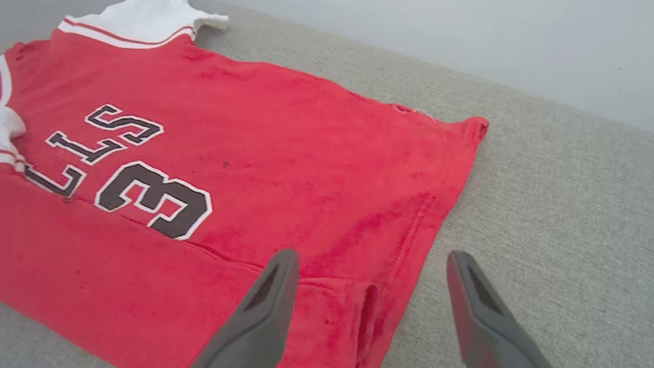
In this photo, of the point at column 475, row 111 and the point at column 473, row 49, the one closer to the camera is the point at column 475, row 111.
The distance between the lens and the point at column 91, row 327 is 22.1 cm.
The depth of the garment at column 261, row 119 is 30.2 cm.
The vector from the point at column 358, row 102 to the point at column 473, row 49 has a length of 26.6 cm.
